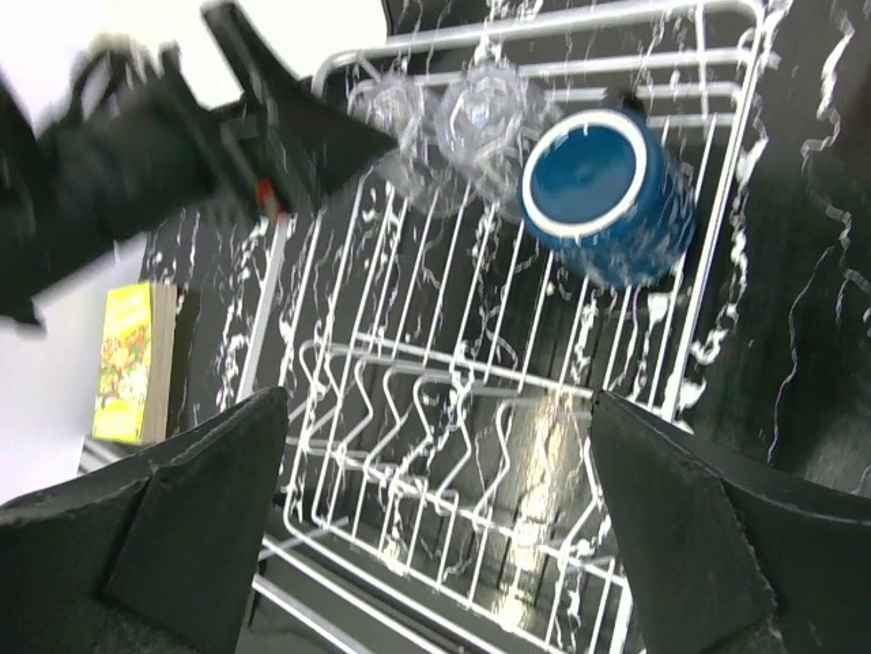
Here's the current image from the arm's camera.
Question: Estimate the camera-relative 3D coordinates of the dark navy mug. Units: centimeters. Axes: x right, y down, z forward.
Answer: (8.7, -7.1, 28.0)

